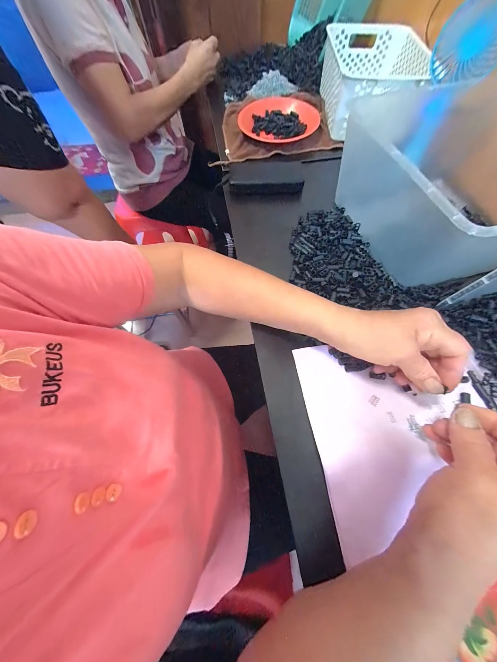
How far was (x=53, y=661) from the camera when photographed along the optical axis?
0.385 feet

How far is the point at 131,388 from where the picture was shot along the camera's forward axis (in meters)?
0.199

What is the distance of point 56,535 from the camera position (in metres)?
0.137

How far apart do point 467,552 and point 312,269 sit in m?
0.326

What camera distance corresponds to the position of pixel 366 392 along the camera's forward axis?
11.04 inches

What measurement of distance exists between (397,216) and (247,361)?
443 mm

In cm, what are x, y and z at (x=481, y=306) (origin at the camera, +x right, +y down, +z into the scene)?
(31.1, -3.3, 28.4)

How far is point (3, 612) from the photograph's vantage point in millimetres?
112

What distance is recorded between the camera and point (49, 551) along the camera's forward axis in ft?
0.436

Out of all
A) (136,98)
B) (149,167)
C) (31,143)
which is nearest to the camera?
(31,143)

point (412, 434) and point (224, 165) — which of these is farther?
point (224, 165)

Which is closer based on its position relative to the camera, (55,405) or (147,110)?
(55,405)

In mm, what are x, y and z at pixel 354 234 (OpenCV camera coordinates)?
(190, -174, 383)

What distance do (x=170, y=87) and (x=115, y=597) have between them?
3.225 ft

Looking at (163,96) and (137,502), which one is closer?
(137,502)

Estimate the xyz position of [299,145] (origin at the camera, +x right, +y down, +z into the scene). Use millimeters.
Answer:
(123, -446, 511)

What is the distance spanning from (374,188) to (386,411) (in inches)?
16.07

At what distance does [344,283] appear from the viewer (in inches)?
13.25

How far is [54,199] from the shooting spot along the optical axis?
0.428 m

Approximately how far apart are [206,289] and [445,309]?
0.343 m

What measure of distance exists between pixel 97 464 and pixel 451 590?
0.255 m

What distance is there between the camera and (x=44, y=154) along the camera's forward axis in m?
0.381

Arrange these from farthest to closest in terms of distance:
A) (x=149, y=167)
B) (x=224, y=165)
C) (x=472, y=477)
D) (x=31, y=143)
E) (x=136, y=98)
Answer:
(x=149, y=167) → (x=136, y=98) → (x=224, y=165) → (x=31, y=143) → (x=472, y=477)
